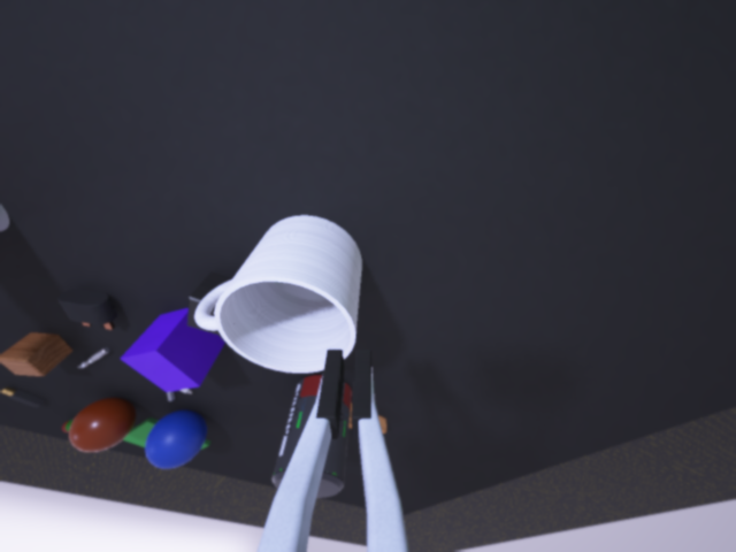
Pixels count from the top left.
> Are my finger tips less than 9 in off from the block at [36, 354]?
no
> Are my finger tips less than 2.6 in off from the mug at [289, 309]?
no
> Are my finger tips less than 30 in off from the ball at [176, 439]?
yes
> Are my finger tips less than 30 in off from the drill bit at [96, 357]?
yes
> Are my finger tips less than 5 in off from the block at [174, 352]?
no
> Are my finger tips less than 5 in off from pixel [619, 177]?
no
